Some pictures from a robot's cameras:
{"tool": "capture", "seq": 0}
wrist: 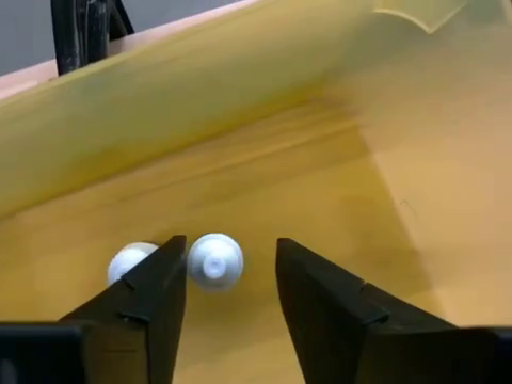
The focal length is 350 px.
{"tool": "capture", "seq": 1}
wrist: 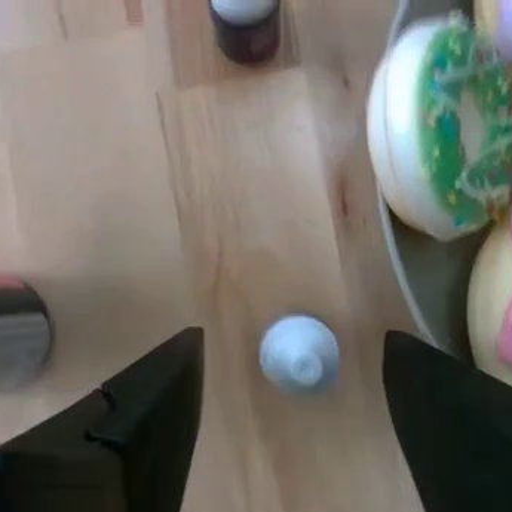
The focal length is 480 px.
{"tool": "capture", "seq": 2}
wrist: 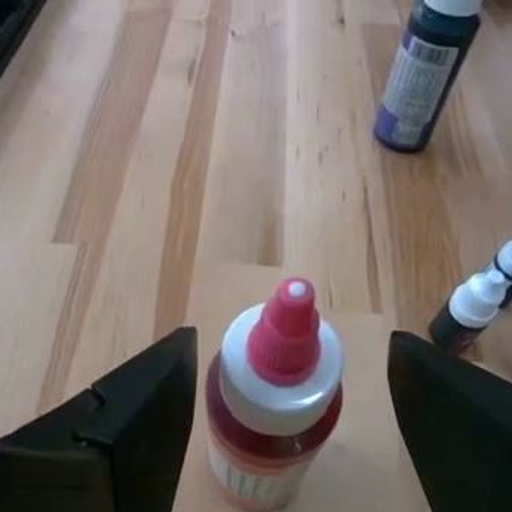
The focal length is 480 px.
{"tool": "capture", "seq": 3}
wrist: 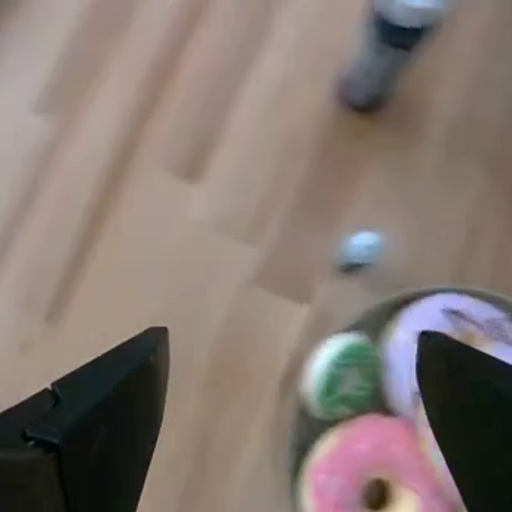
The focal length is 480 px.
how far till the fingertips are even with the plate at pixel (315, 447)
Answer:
About 4.4in along the axis.
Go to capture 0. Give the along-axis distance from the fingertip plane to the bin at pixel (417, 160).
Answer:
Approx. 1.6in.
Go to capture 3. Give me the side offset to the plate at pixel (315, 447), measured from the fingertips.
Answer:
Around 0.8in to the right.
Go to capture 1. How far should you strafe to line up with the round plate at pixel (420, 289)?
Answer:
Just about 1.1in to the right.
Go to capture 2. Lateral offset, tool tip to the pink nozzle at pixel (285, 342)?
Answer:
Just about 0.2in to the left.
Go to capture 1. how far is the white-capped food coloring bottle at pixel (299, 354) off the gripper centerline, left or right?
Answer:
It's 0.1in to the left.
